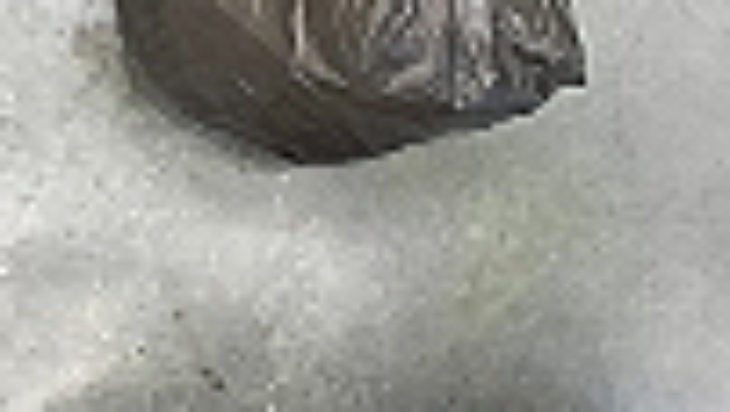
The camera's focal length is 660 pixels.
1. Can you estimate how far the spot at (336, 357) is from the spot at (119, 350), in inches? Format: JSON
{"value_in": 8.2}
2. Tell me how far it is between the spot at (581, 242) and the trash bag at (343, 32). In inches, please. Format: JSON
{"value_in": 20.6}
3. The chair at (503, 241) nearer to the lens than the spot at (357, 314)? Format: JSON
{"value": null}
